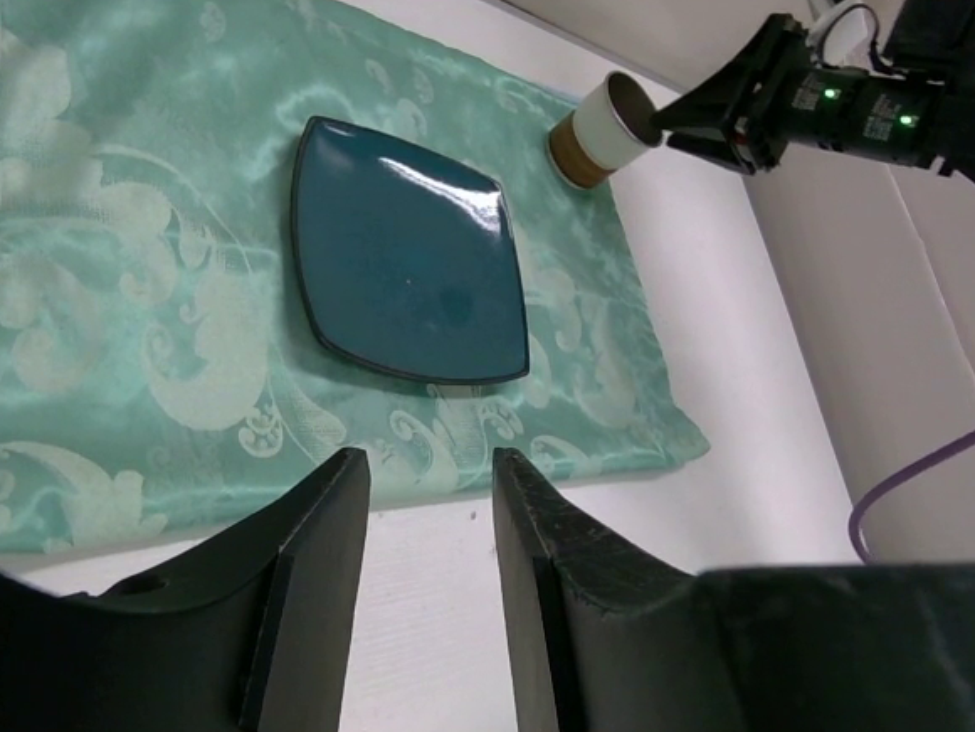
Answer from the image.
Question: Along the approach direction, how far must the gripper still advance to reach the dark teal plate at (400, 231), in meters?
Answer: Roughly 0.286 meters ahead of the tips.

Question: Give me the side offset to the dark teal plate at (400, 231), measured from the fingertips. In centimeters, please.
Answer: I'd say 2.8 centimeters to the left.

